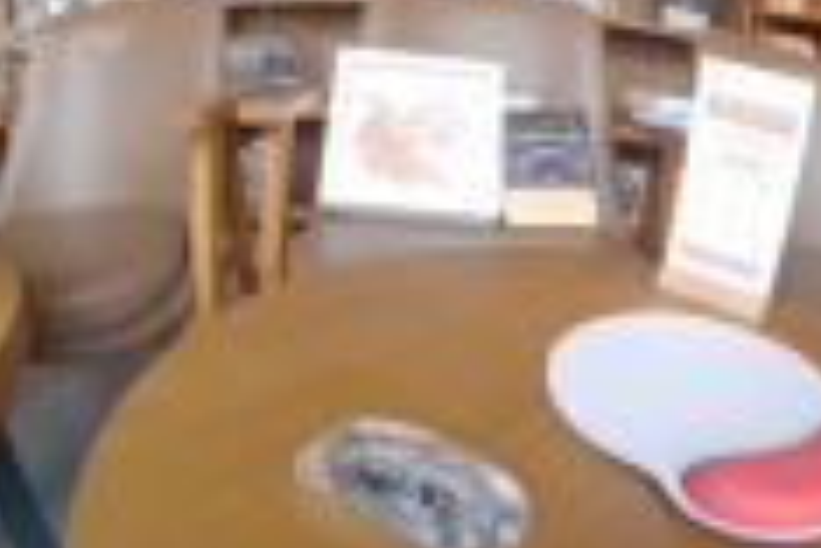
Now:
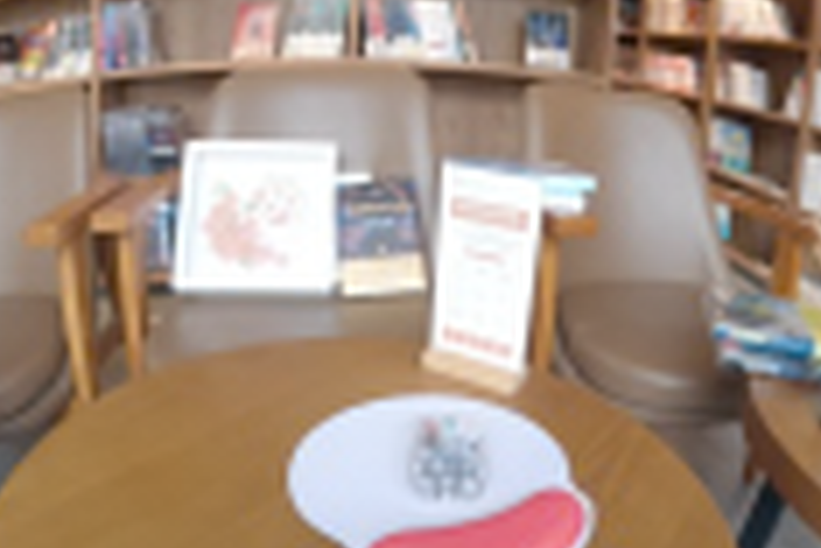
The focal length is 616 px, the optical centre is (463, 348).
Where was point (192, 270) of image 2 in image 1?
[341, 183]
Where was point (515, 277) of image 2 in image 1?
[775, 189]
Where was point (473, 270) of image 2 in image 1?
[728, 177]
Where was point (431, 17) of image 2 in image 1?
out of view
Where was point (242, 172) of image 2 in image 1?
[399, 85]
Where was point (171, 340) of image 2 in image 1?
[316, 255]
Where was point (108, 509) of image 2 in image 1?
[302, 416]
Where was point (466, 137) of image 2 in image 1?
hidden
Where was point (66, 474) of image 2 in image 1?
[231, 371]
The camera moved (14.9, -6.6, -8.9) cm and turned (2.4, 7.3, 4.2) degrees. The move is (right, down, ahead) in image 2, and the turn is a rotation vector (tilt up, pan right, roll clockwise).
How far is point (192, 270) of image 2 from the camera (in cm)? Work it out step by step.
Same point in image 1: (341, 183)
Lens distortion: too large to triangulate
Estimated depth ≈ 102.6 cm
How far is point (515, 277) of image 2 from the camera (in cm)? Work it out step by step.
Same point in image 1: (775, 189)
Lens distortion: too large to triangulate
Estimated depth ≈ 59.8 cm
